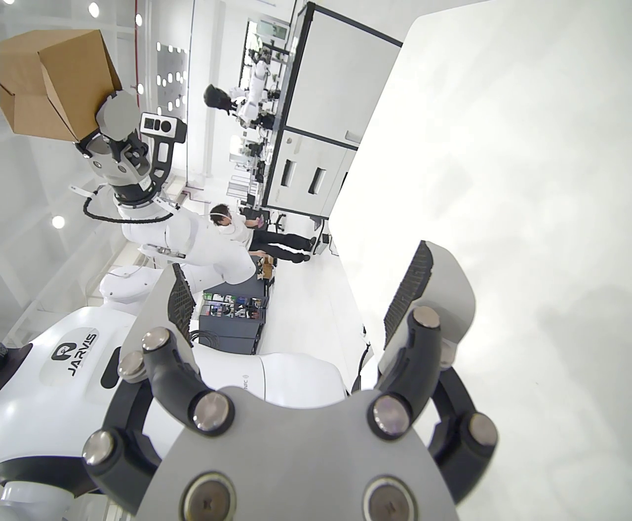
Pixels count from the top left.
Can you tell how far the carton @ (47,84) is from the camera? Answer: 7.2 in
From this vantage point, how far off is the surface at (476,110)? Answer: 12.8 in
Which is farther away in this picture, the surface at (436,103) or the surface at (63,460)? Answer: The surface at (436,103)
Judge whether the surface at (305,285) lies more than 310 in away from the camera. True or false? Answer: False
